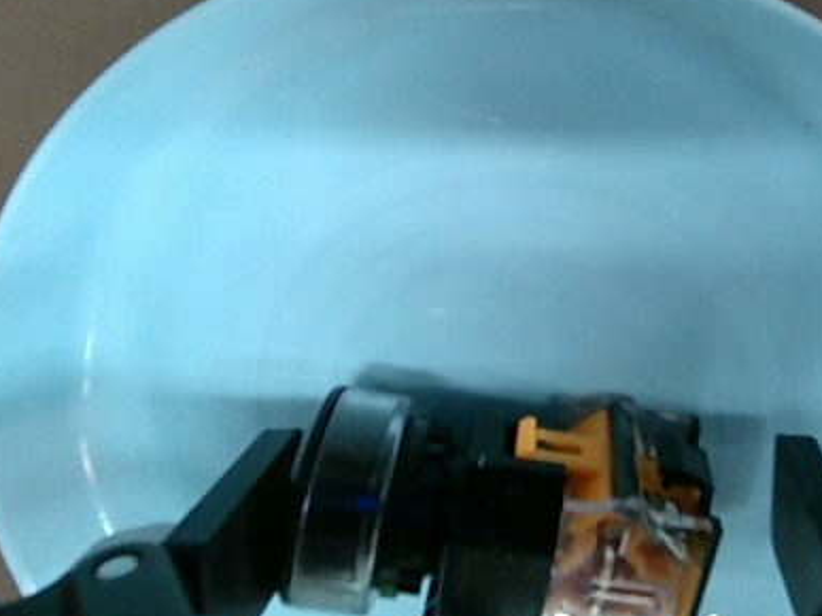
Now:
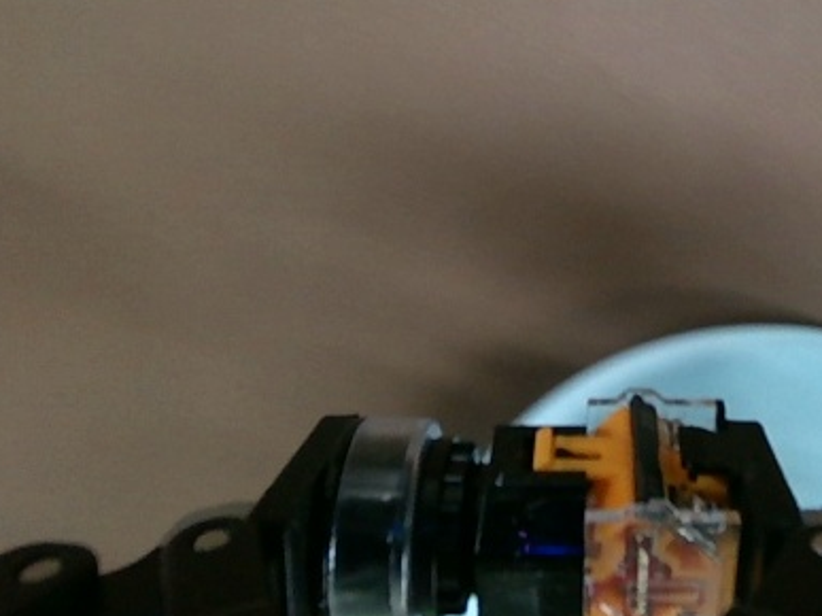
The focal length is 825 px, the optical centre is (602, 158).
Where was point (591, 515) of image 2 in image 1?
moved
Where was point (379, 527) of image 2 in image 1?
moved
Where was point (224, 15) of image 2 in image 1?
out of view
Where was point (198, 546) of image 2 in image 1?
on the gripper
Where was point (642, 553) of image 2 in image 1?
moved
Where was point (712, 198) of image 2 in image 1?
out of view
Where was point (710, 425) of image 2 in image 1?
on the gripper
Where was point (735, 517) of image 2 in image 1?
on the gripper
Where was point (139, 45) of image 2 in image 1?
out of view
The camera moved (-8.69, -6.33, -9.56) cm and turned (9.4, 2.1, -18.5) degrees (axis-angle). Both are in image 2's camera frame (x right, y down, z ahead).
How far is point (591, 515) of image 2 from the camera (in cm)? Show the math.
Match in image 1: it moved, so can't triangulate
Depth ≈ 12.5 cm
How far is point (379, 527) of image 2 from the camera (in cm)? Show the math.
Match in image 1: it moved, so can't triangulate
Depth ≈ 12.5 cm
